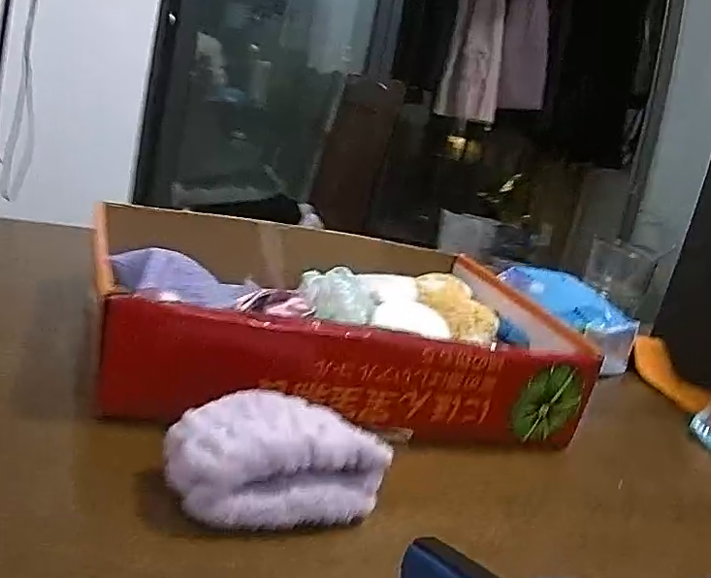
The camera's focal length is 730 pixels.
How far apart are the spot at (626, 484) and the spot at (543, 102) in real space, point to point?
317.5 cm.
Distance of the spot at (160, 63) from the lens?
190.3 cm.
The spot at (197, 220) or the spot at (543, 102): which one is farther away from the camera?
The spot at (543, 102).
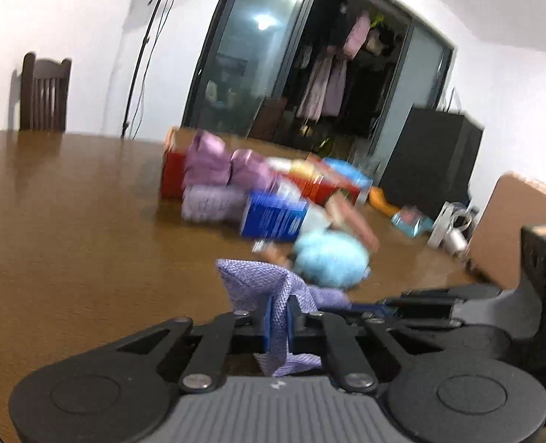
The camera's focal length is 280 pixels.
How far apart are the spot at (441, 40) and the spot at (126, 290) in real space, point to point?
323.1 cm.
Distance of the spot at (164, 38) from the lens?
144.9 cm.
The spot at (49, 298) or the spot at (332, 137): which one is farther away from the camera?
The spot at (332, 137).
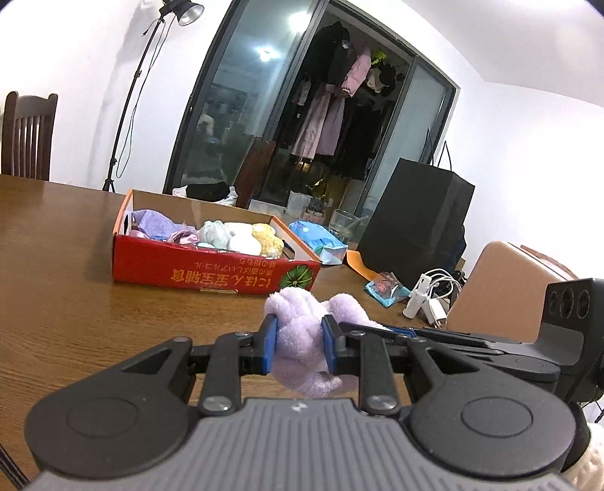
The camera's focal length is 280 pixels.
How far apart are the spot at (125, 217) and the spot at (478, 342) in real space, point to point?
48.0 cm.
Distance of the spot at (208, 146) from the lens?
191.5 cm.
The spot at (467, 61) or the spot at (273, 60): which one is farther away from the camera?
The spot at (467, 61).
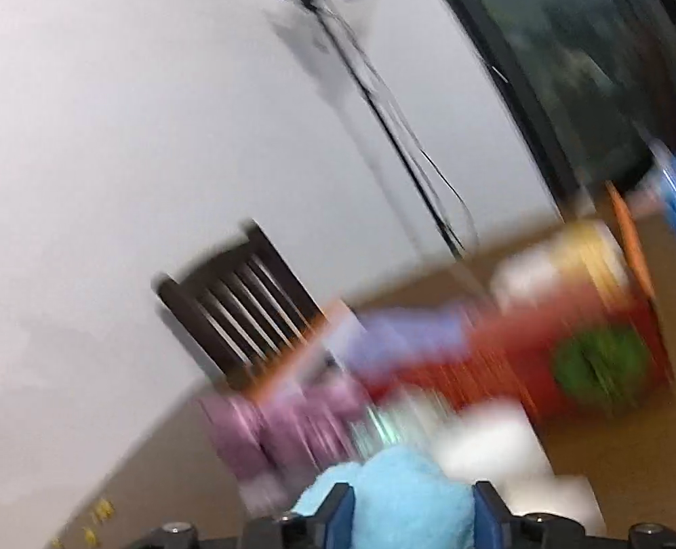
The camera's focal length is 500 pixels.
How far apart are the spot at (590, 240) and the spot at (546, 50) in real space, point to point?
166.5 cm.
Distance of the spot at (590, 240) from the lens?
37.0 cm.
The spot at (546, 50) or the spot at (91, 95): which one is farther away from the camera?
The spot at (546, 50).
